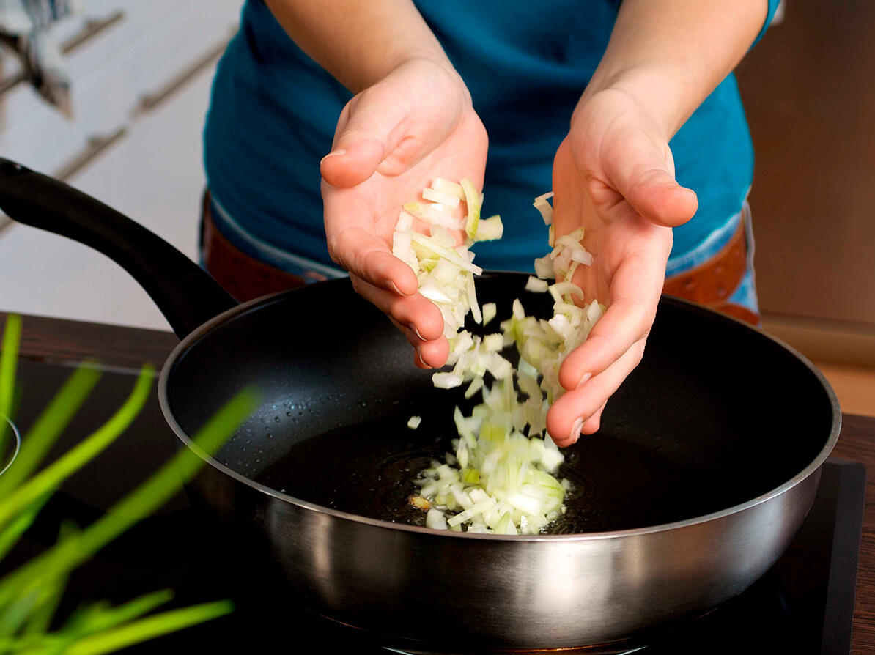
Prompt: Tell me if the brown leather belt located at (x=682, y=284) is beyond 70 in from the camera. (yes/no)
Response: No.

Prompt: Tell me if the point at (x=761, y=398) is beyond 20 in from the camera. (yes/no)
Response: Yes.

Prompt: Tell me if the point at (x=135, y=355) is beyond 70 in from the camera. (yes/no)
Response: No.

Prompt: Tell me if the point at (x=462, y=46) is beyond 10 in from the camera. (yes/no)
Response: Yes.

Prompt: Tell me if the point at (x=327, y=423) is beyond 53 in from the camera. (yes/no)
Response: No.

